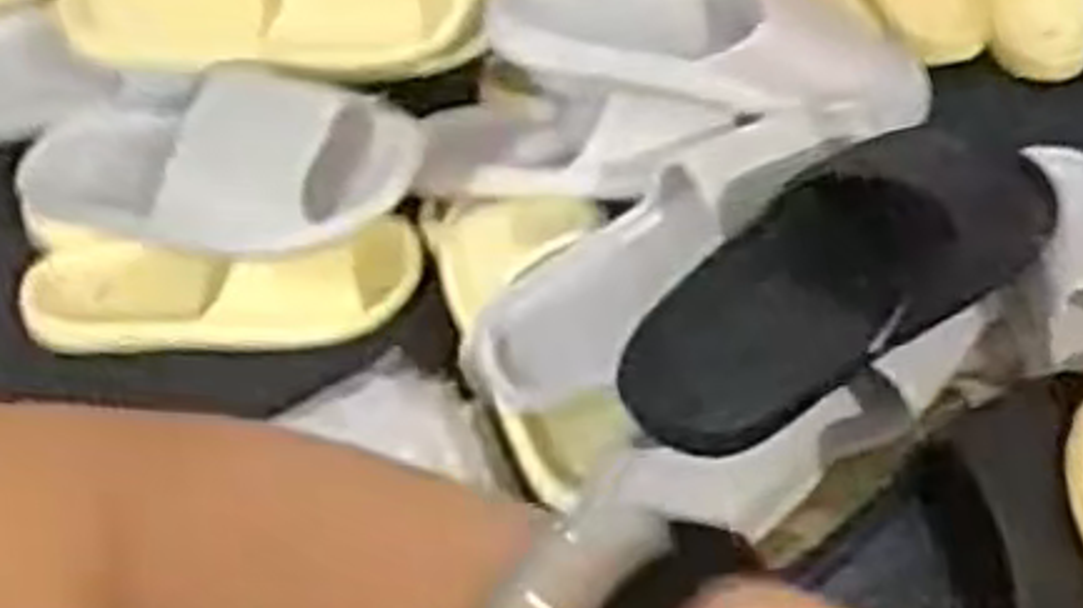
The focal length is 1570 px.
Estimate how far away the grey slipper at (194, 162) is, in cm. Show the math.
Opposite edges: (42, 132), (405, 197)
Physical size across the view ≈ 23.0 cm
Size in the image = √((405 - 42)² + (197 - 132)²) = 369 px
Depth = focal length · physical size / size in the image = 1570 · 23.0 / 369 = 97.9 cm
